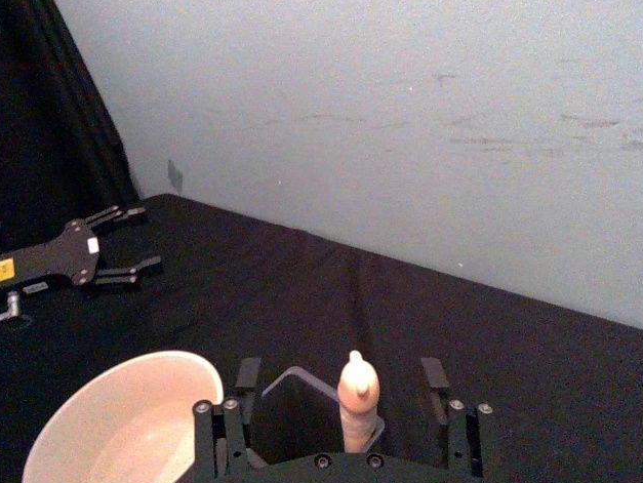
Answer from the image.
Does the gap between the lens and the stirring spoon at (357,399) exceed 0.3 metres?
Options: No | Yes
No
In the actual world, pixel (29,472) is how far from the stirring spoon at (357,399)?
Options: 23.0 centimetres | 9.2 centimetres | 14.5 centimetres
23.0 centimetres
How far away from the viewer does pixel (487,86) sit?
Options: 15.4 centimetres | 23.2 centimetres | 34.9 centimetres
34.9 centimetres
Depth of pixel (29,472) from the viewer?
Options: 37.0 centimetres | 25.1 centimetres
25.1 centimetres
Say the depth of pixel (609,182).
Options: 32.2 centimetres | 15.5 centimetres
32.2 centimetres
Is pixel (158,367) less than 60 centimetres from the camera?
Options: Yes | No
Yes
